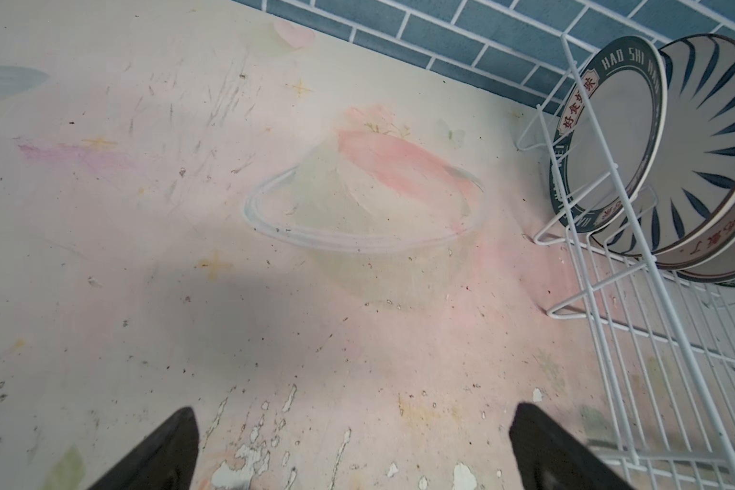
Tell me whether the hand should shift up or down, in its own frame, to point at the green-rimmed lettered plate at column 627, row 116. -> For pointing at the green-rimmed lettered plate at column 627, row 116, the required vertical shift in gripper coordinates is up.
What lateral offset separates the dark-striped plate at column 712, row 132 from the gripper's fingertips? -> I need to move sideways to line up with the dark-striped plate at column 712, row 132, and the move is 33.6 centimetres to the right.
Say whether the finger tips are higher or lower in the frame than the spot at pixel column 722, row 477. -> The finger tips are higher in the frame.
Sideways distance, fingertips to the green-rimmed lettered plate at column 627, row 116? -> The left/right gap between the gripper fingers and the green-rimmed lettered plate at column 627, row 116 measures 26.0 centimetres to the right.
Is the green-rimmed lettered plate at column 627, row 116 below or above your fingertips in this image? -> In the image, the green-rimmed lettered plate at column 627, row 116 is above the fingertips.
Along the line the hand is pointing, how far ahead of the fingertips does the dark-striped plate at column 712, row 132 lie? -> In the gripper's forward direction, the gap from the tips to the dark-striped plate at column 712, row 132 measures 24.1 centimetres.
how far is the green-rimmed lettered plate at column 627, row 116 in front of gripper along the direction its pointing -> Depth-wise, along the approach, the green-rimmed lettered plate at column 627, row 116 lies in front of the fingers by 25.1 centimetres.
